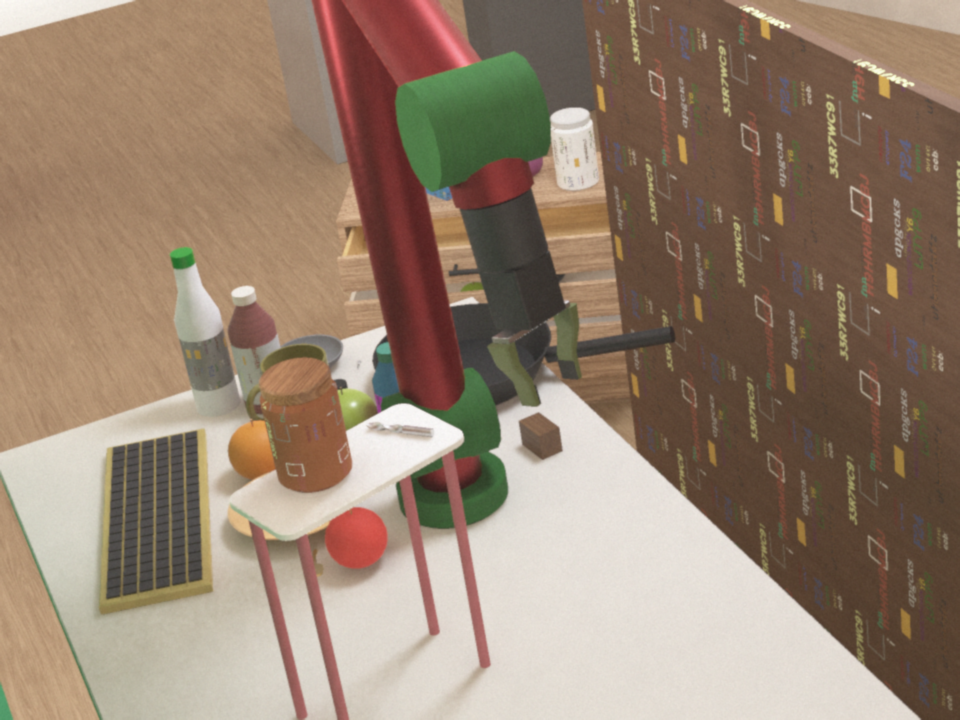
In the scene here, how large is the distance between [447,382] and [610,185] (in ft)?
2.20

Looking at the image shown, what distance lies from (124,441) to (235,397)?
0.16 m

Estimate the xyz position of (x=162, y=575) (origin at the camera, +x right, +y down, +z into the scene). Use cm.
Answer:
(-36.6, 24.9, 215.7)

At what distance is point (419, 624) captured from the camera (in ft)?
6.67

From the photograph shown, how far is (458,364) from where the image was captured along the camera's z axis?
7.030ft

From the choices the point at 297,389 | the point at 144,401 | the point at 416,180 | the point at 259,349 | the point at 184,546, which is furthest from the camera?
the point at 144,401

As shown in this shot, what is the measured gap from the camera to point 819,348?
2.25 m

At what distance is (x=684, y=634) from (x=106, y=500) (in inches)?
30.71

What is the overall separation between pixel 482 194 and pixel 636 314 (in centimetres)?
110.6

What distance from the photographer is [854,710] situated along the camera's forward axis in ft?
5.95

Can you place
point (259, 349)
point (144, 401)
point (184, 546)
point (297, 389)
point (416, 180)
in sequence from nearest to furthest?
point (297, 389) → point (416, 180) → point (184, 546) → point (259, 349) → point (144, 401)

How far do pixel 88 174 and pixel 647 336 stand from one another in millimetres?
3199

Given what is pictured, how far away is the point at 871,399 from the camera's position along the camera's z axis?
217.5 cm

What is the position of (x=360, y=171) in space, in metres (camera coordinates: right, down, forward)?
(-0.130, -0.205, 2.033)

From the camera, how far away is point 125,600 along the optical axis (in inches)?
83.86

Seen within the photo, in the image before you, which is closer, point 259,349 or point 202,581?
point 202,581

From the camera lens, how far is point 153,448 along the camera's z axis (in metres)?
2.41

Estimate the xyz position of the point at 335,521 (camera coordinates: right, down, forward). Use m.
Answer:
(-0.164, 0.183, 2.121)

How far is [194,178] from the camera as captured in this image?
16.793 ft

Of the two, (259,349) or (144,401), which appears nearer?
(259,349)

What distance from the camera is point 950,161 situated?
1.86m

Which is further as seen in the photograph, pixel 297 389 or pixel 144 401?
pixel 144 401

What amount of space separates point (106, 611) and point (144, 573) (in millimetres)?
64
